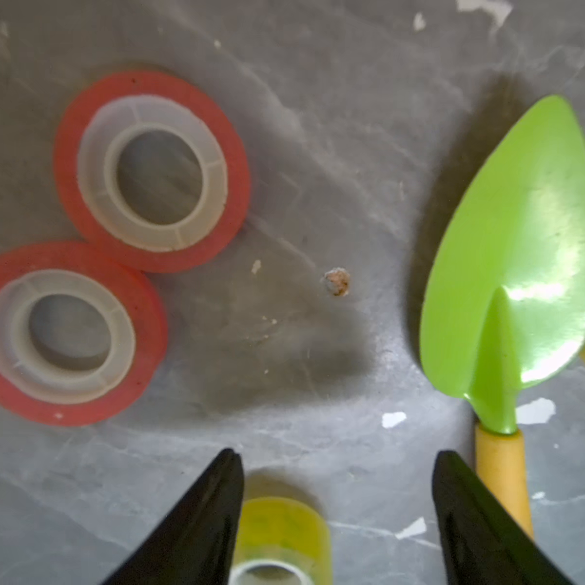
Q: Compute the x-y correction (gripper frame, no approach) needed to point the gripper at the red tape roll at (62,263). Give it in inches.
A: To line the gripper up with the red tape roll at (62,263) in its own frame, it should move 3.1 in to the left and 2.0 in up.
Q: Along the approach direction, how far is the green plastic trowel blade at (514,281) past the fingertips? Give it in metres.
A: Looks like 0.050 m.
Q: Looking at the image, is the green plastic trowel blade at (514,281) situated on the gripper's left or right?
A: Right, no doubt.
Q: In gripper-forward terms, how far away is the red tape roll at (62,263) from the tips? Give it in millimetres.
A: Close to 25 mm.
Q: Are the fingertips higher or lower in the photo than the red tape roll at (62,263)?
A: The fingertips are lower in the photo.
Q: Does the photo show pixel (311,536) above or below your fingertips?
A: Pixel (311,536) appears below the fingertips in the photo.
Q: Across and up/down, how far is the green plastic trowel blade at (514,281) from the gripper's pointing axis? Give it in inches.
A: Move 2.7 in to the right and 1.3 in up.
